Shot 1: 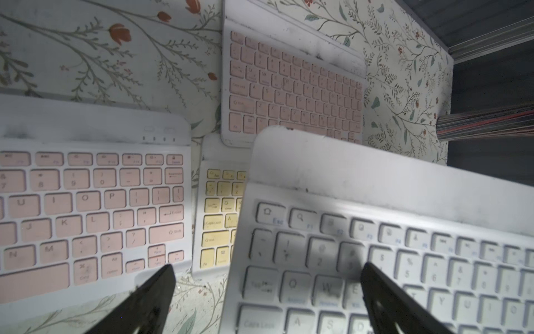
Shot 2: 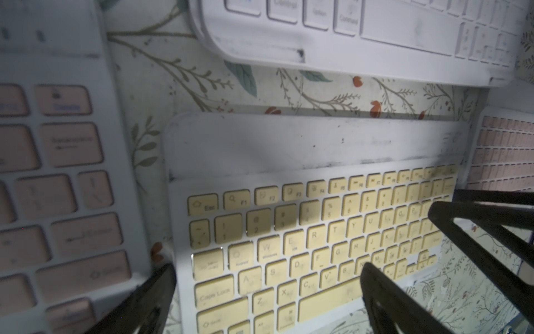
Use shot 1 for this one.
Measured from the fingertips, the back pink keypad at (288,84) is 21.5 centimeters away.
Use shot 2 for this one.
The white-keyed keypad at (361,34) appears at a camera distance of 9.1 centimeters.
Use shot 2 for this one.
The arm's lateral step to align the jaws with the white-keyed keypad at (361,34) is 4.6 centimeters to the right.
